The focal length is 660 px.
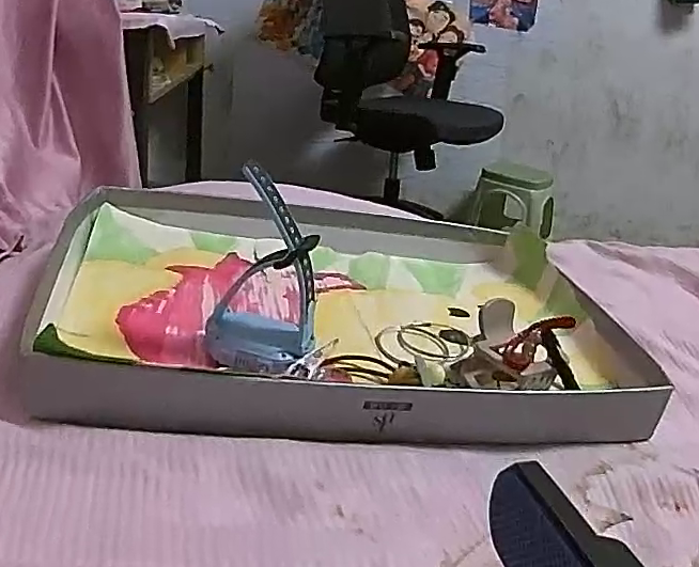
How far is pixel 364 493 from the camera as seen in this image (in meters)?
0.285

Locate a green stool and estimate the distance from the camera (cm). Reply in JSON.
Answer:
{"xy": [518, 193], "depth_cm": 234.4}

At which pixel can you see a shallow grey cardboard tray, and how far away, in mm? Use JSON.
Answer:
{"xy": [337, 418], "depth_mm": 320}

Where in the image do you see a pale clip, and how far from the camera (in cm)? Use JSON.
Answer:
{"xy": [492, 327], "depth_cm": 39.3}

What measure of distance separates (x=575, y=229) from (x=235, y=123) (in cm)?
152.4

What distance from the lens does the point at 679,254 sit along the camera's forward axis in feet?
2.431

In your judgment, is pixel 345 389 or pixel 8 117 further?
pixel 8 117

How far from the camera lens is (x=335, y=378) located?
377mm

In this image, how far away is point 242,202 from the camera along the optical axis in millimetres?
554

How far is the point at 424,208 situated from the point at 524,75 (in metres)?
0.738

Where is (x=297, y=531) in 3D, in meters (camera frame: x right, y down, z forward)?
(-0.018, 0.100, 0.254)

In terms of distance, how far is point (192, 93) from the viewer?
7.765 ft

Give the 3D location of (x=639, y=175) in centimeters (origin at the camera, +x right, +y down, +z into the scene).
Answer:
(133.1, -47.2, 275.3)

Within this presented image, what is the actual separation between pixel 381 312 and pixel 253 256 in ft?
0.391

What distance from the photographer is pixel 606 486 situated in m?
0.315

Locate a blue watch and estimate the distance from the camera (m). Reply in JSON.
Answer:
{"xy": [257, 327], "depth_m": 0.370}

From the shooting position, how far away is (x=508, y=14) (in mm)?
2435

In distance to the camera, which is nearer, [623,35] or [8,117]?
[8,117]

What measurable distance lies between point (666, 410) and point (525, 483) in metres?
0.348

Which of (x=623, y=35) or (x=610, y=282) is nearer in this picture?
(x=610, y=282)

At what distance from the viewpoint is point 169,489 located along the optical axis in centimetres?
26.2

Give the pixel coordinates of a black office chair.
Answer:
[390,71]
